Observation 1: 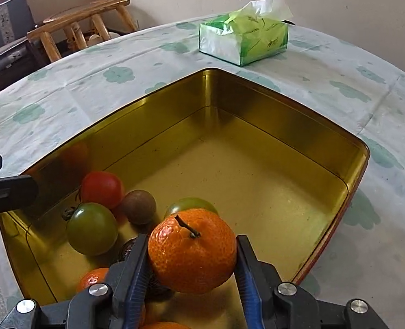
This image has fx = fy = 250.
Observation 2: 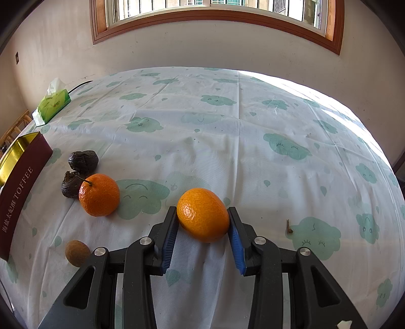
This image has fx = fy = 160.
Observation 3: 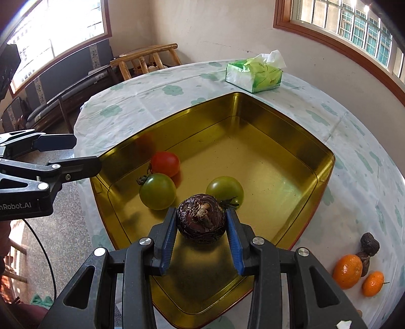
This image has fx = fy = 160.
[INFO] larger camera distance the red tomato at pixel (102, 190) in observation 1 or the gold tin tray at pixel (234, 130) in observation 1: The gold tin tray
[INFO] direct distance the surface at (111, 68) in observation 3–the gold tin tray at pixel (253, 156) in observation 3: 195.9 cm
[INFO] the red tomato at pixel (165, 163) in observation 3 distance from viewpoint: 16.2 cm
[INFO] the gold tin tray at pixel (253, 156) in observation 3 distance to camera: 19.8 cm
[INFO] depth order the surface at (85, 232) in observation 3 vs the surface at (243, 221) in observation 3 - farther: The surface at (85, 232) in observation 3
